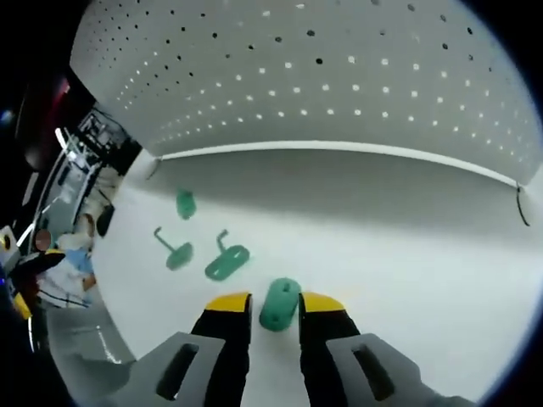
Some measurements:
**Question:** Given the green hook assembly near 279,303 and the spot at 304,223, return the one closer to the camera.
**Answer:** The green hook assembly near 279,303

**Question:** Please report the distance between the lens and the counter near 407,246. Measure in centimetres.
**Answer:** Around 11.4 centimetres

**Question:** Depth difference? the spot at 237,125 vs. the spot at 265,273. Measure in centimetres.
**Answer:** Around 5.0 centimetres

